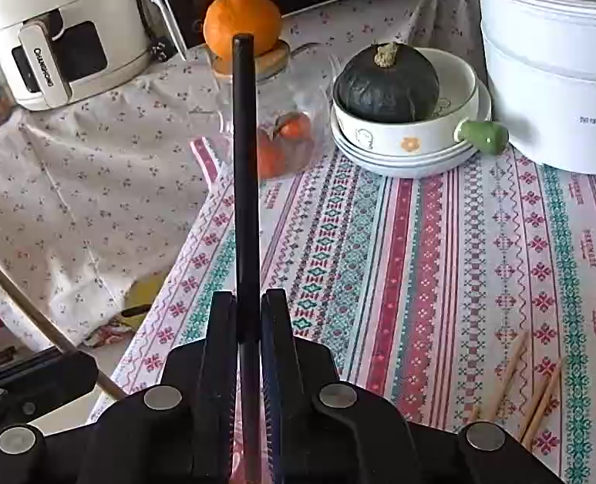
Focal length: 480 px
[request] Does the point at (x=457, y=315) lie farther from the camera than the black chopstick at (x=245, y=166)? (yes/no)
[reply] yes
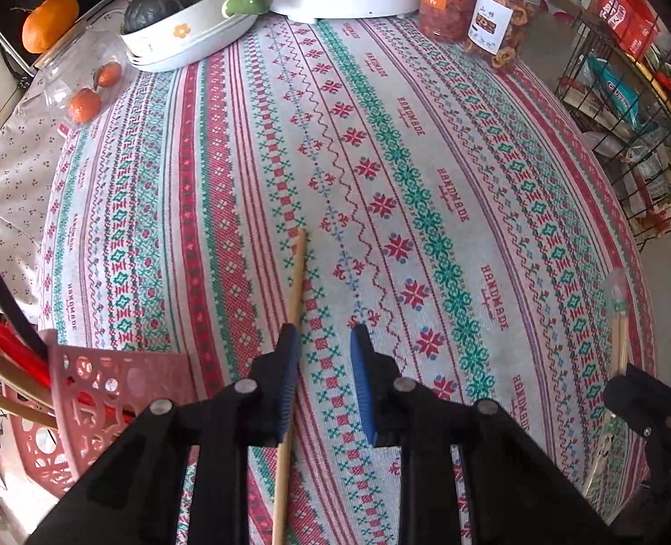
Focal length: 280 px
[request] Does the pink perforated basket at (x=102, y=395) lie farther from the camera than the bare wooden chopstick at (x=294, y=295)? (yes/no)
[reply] no
